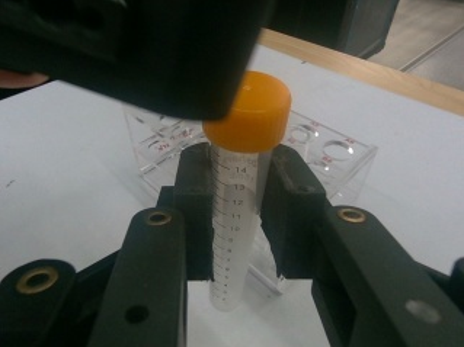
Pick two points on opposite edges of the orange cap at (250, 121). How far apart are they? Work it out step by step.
Actual span ≈ 2.0 cm
Opposite edges: (227, 149), (283, 84)
Span in the image = √((283 − 227)² + (149 − 84)²) = 86 px
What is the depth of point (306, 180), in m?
0.08
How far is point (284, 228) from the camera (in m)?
0.08
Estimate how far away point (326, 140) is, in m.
0.19
